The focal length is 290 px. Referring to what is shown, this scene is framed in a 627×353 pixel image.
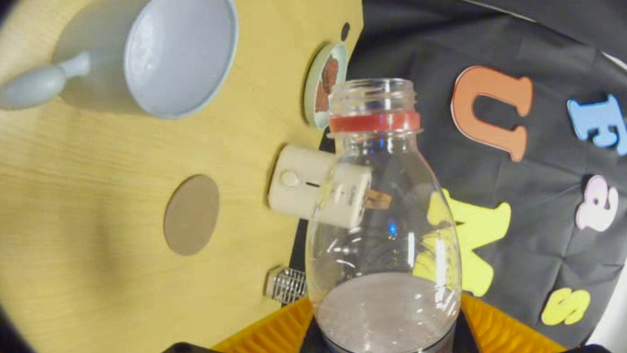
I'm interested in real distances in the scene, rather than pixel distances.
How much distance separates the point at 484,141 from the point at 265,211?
669mm

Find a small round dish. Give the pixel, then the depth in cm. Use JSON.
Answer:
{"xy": [324, 84], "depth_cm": 56.2}

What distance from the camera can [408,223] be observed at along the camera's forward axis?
9.0cm

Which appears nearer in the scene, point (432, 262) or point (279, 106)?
point (432, 262)

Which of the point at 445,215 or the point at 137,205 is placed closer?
the point at 445,215

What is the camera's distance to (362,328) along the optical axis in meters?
0.091

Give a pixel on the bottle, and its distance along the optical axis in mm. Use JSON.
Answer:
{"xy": [383, 252], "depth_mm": 90}

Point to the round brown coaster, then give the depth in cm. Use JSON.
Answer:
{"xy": [192, 214], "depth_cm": 33.9}

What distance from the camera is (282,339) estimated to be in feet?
0.326

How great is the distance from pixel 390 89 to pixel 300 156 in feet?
1.327

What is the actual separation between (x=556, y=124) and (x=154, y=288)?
1189 millimetres

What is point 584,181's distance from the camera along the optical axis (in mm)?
734

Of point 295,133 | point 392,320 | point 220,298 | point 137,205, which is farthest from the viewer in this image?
point 295,133

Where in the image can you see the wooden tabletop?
(76,224)

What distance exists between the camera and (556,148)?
2.461 ft

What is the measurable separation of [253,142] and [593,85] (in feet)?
4.241

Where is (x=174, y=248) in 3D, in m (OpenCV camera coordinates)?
(-0.172, 0.094, 0.314)

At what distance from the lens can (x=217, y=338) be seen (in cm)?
44.6

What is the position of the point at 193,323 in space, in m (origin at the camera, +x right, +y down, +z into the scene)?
(-0.201, 0.247, 0.368)

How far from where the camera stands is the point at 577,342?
2.285 feet

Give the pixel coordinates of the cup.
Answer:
(152, 52)

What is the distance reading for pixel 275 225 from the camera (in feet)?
2.097
